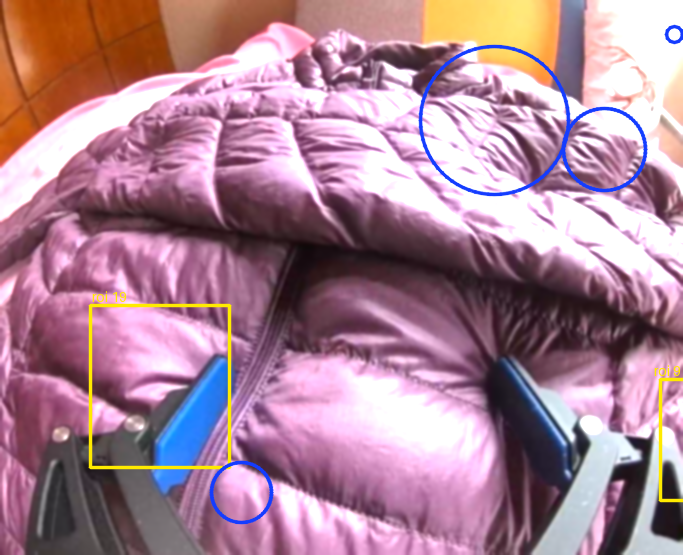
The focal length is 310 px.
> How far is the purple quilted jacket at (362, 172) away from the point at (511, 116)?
13.4 centimetres
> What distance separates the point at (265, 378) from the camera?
11.3 centimetres
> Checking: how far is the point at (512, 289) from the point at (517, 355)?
2.8 centimetres
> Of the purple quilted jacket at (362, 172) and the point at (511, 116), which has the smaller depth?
The purple quilted jacket at (362, 172)
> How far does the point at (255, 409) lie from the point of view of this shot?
10.4 centimetres
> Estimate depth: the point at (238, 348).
11.9 centimetres
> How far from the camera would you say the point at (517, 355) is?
11.0 centimetres
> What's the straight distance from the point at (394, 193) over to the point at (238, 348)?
8.9 centimetres
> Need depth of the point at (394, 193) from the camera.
12.3 centimetres
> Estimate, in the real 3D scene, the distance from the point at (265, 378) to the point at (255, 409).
1.3 centimetres
